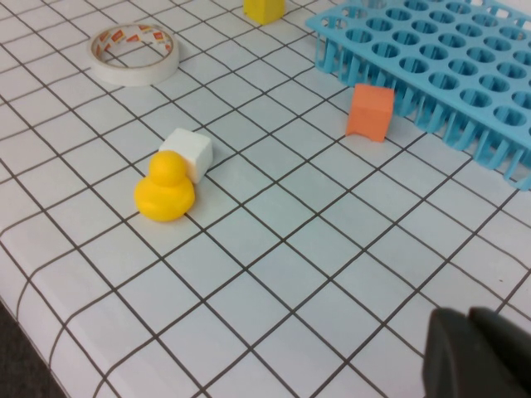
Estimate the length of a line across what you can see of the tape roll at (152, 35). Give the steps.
True span ≈ 9.2 cm
Opposite edges: (89, 55), (178, 55)
Apparent span = 178 - 89 = 89 px
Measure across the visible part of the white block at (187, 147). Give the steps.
True span ≈ 4.2 cm
Opposite edges: (172, 133), (208, 167)
Apparent span = √((208 - 172)² + (167 - 133)²) = 50 px
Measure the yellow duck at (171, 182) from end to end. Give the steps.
True span ≈ 5.2 cm
Opposite edges: (151, 218), (184, 161)
Apparent span = √((184 - 151)² + (218 - 161)²) = 66 px
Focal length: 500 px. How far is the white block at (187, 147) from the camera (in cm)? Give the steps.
Distance from the camera = focal length · true span / apparent span = 500 · 4.2 / 50 = 42.0 cm
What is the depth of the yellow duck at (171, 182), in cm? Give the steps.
Distance from the camera = focal length · true span / apparent span = 500 · 5.2 / 66 = 39.4 cm
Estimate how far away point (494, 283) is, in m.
0.366
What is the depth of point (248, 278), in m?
0.359
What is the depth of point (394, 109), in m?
0.503
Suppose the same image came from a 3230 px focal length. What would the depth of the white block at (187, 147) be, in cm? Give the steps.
Distance from the camera = focal length · true span / apparent span = 3230 · 4.2 / 50 = 271.3 cm
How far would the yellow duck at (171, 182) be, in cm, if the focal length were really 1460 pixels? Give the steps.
Distance from the camera = focal length · true span / apparent span = 1460 · 5.2 / 66 = 115.0 cm
